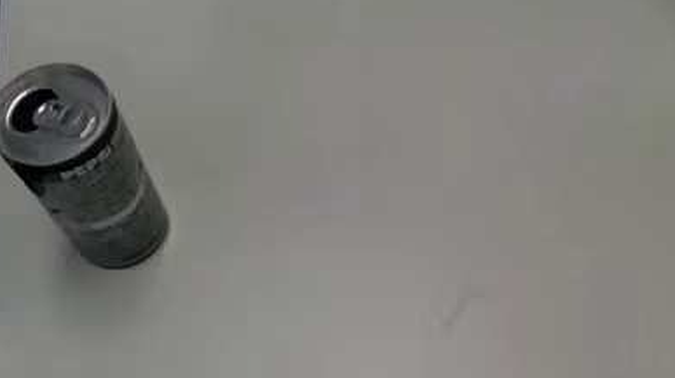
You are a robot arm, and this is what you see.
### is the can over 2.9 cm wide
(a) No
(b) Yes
(b)

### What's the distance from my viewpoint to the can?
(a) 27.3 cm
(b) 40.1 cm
(a)

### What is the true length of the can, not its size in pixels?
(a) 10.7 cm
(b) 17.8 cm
(a)

